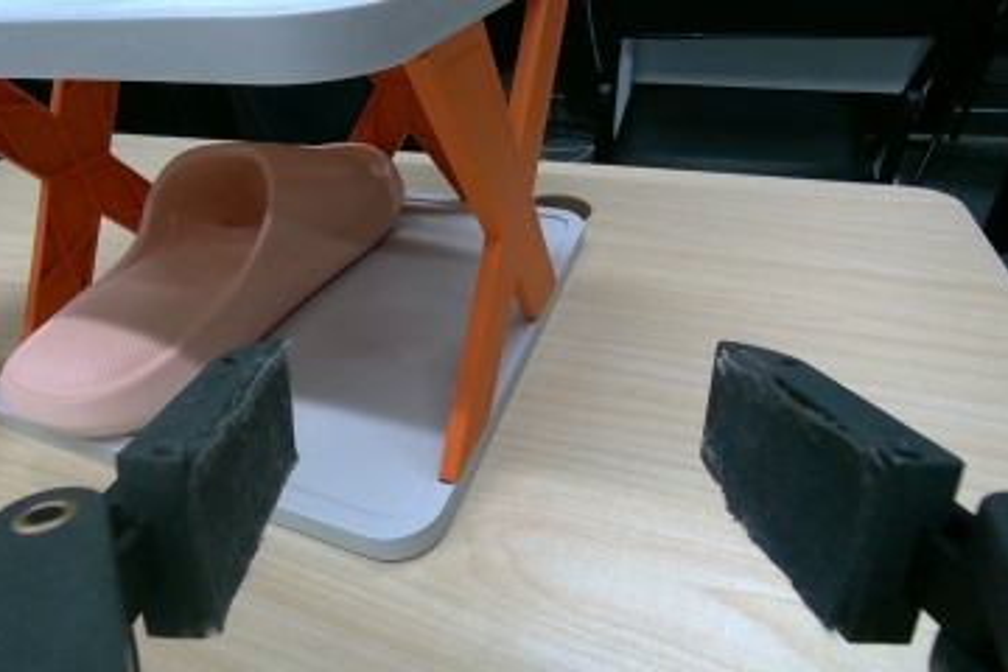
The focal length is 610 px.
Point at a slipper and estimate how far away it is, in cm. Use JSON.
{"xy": [245, 205], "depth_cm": 35.9}
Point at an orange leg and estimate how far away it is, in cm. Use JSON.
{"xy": [54, 141], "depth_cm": 29.7}
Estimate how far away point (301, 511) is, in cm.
22.1
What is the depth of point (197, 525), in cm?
6.6
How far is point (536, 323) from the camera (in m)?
0.301
